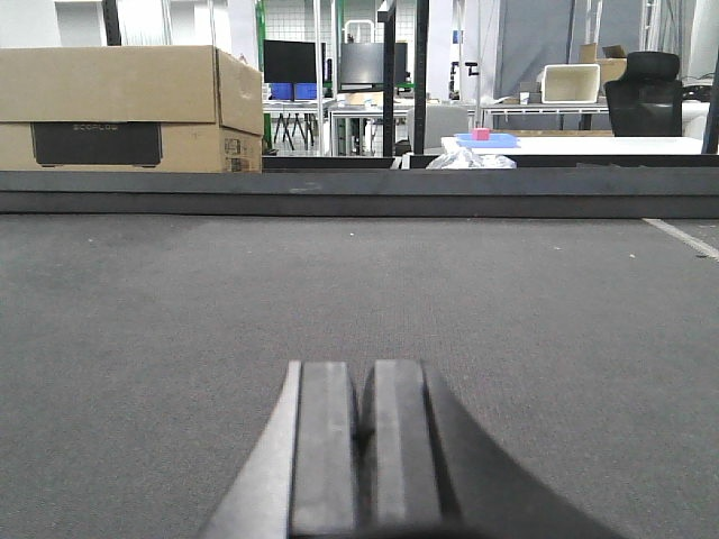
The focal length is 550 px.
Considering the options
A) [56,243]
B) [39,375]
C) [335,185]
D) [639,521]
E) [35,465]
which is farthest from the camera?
[335,185]

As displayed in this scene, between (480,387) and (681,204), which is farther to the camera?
(681,204)

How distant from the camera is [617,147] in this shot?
2039 mm

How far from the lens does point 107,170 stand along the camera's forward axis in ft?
3.25

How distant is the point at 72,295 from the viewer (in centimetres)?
63.2

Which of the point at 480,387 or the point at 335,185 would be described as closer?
the point at 480,387

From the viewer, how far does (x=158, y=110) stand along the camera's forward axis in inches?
37.69

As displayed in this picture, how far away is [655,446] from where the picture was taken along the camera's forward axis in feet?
1.20

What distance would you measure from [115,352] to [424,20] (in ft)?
5.05

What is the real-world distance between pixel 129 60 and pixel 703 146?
1.70 m

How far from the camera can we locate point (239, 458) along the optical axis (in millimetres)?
358

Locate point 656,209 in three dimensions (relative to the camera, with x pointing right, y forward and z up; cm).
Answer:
(48.1, 90.6, 6.8)

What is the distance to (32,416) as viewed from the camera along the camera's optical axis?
408mm

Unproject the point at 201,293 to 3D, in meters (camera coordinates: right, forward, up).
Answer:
(-0.179, 0.631, -0.048)

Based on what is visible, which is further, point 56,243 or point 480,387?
point 56,243

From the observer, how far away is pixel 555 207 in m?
0.92

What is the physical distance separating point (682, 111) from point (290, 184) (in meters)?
2.46

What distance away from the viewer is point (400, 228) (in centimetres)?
87.8

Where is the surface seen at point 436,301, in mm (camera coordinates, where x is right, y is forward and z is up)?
(83, 598, -54)

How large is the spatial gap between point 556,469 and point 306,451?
30.8cm

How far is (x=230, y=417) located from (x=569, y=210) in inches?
27.54

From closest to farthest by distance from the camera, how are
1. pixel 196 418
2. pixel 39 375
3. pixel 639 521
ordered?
pixel 639 521, pixel 196 418, pixel 39 375

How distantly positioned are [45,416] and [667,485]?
1.374 feet
